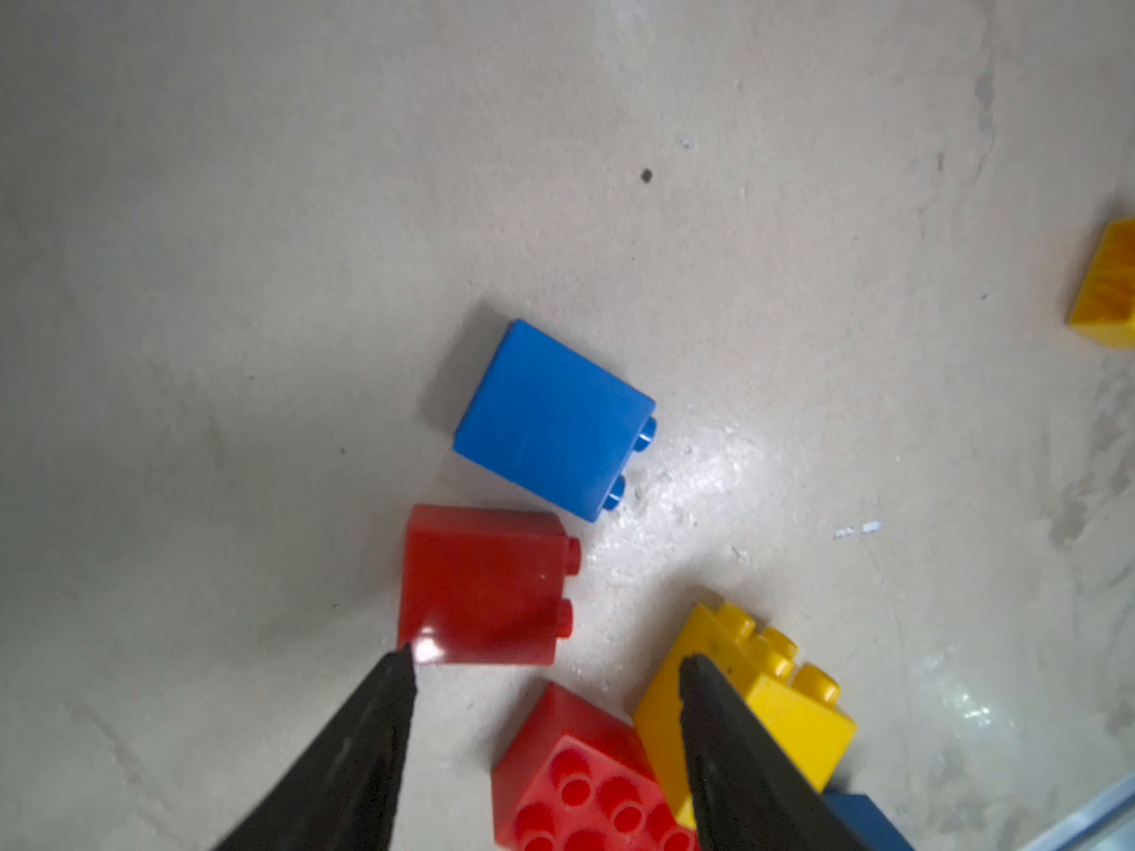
After rotating the image 180 degrees, would the square yellow brick @ 793,698 be shown lower than the blue lego @ 556,423?
no

Which direction, left or right, in the image should the square yellow brick @ 793,698 be carried to place it onto the blue lego @ 556,423?
left

If this photo were rotated 90 degrees clockwise, would the square yellow brick @ 793,698 end up nearer the bottom or top?
bottom

Suppose the image is mirrored top-to-bottom; is the red lego @ 485,610 then positioned lower in it than the blue lego @ 556,423?
no

